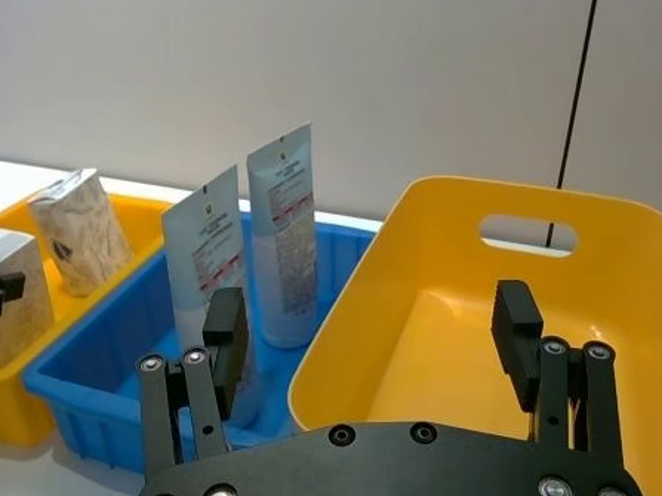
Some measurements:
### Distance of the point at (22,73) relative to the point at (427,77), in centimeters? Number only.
51.9

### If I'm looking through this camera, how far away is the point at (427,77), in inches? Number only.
22.9

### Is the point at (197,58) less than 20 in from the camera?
No

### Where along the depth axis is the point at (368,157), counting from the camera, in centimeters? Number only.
65.1

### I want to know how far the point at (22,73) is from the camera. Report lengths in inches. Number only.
29.3

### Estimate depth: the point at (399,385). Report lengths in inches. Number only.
17.6

